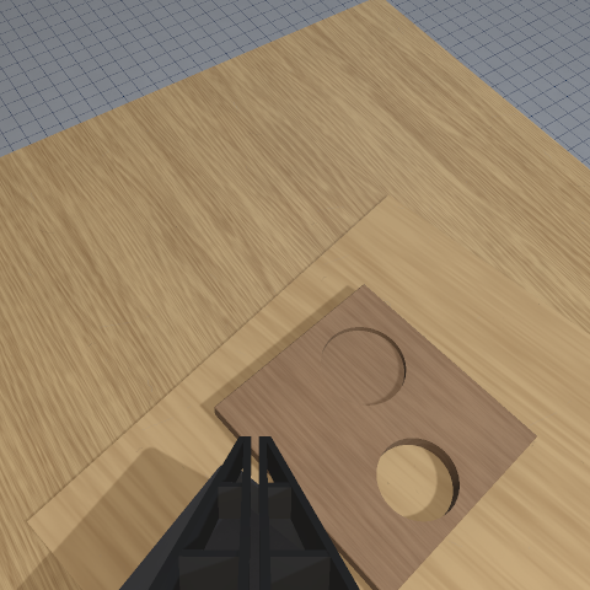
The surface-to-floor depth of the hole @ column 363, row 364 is 0.5 centimetres.
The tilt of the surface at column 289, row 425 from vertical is 90 degrees.
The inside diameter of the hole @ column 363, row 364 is 5.1 centimetres.
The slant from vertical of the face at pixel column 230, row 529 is 90 degrees.
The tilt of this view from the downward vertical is 31 degrees.
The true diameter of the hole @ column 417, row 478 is 4.5 centimetres.
